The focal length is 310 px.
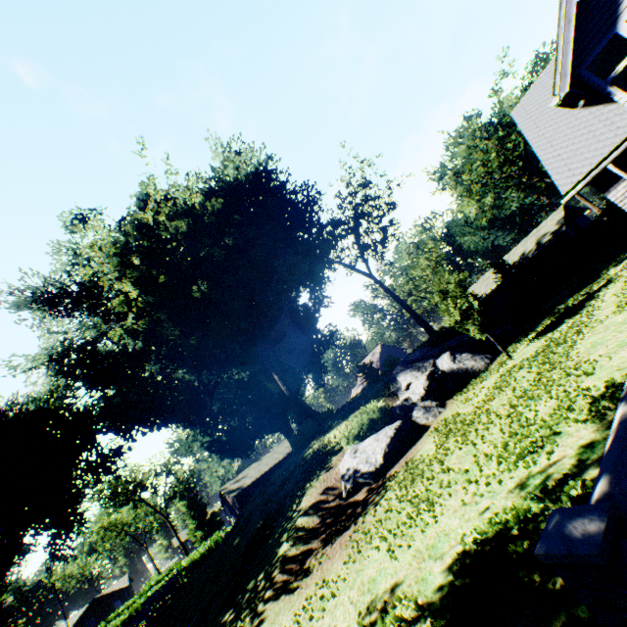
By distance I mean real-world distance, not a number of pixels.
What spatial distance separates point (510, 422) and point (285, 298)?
32.8 meters

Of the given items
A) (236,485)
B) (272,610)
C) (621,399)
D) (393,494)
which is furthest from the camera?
(236,485)

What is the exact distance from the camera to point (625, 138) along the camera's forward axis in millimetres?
7781

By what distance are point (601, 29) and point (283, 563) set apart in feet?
56.0

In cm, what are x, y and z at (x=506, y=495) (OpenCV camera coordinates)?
(320, 300, 518)

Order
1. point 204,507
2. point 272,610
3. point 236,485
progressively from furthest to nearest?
point 204,507 → point 236,485 → point 272,610

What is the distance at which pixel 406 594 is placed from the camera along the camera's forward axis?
15.4 feet

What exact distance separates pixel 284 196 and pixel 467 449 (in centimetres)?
2684

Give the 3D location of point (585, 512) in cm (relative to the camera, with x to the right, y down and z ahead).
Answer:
(186, 137, 215)

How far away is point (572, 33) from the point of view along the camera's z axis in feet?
25.5

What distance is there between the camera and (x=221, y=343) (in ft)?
87.2

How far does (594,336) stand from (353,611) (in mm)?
9200

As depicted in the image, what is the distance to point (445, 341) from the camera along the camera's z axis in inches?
863

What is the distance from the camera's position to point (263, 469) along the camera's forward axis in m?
48.0

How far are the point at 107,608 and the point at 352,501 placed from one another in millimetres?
97858

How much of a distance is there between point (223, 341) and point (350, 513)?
20.9 m

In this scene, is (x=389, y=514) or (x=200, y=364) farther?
(x=200, y=364)

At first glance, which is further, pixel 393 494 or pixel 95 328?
pixel 95 328

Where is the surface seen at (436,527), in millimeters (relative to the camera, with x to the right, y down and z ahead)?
(2318, 4036, 5910)

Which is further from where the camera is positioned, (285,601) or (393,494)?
(393,494)

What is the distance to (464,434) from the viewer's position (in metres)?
9.47

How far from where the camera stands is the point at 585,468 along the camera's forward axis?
4.34 metres

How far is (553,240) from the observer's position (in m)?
35.3
